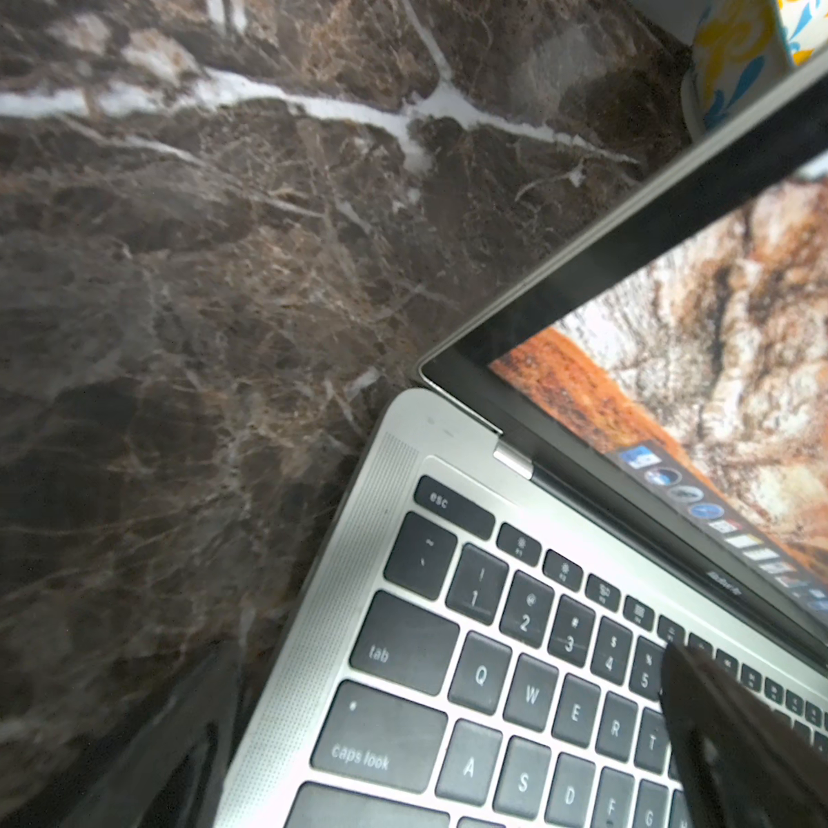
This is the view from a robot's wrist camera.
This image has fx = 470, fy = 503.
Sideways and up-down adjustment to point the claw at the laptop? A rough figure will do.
Adjust 0.08 m right and 0.03 m up.
